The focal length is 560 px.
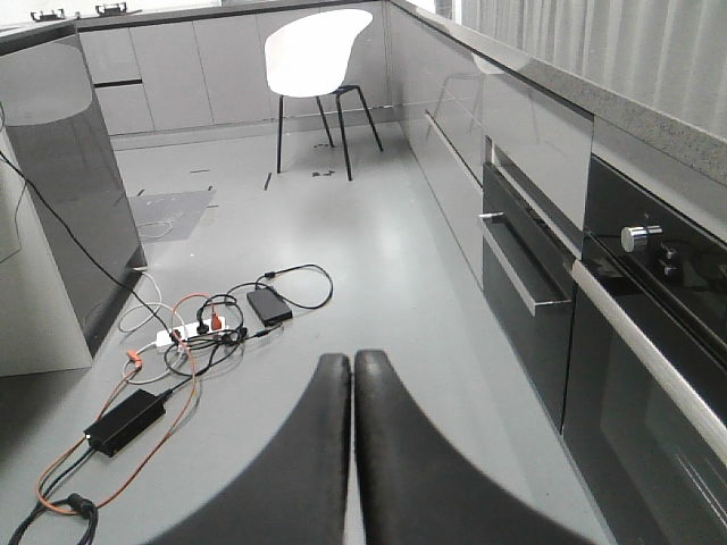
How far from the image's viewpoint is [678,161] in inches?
23.84

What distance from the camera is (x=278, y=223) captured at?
249.4 cm

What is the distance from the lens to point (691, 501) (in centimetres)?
68.6

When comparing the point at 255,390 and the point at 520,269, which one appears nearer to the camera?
the point at 520,269

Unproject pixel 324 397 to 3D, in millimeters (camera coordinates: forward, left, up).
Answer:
(94, 4, -25)

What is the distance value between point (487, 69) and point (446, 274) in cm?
84.2

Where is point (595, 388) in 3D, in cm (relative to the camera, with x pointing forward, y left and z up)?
(93.7, -40.8, -23.1)

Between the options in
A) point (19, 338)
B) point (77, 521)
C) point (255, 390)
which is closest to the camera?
point (77, 521)

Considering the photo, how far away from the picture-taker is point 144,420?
140.5 centimetres

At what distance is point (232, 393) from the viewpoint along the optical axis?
1.50m

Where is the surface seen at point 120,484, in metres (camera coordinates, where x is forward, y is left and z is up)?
(1.262, 0.509, -0.523)

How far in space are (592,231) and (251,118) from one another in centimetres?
319.7

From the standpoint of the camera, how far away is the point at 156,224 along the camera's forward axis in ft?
8.55

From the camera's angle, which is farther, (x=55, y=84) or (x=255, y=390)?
(x=55, y=84)

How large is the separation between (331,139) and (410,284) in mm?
1871

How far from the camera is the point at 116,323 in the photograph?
1867 mm

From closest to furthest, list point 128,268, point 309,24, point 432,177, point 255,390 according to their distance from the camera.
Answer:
point 255,390 → point 128,268 → point 432,177 → point 309,24

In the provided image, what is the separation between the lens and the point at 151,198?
2.93 m

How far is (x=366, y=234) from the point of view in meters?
2.32

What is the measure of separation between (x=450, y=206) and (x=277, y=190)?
41.97 inches

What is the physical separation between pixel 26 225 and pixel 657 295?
1.44 m

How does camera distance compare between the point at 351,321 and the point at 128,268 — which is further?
the point at 128,268

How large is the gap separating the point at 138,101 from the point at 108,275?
221.1 cm
